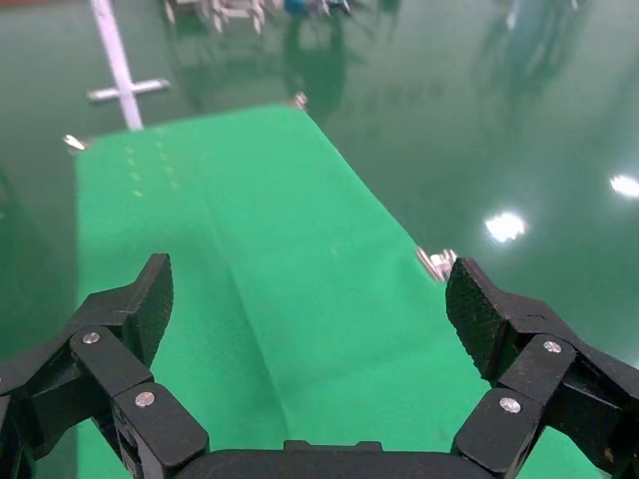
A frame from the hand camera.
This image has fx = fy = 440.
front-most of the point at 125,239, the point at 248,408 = the point at 248,408
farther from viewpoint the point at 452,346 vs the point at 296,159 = the point at 296,159
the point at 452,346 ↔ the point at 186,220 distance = 21 inches
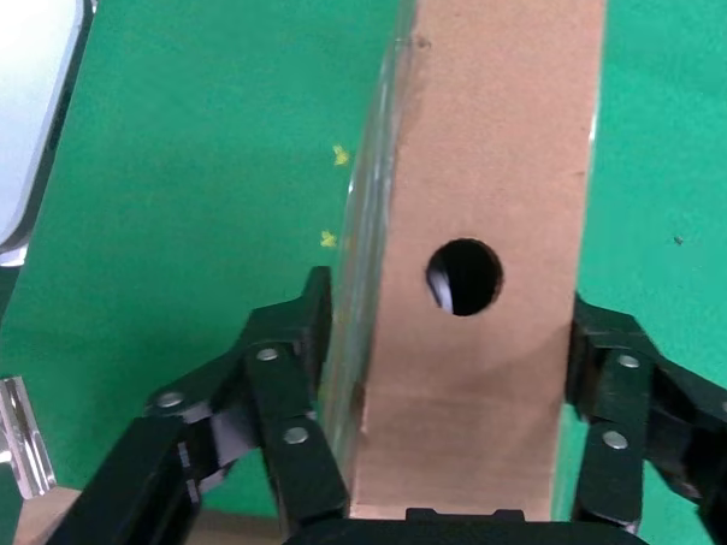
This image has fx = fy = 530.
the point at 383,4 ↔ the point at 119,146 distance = 8 inches
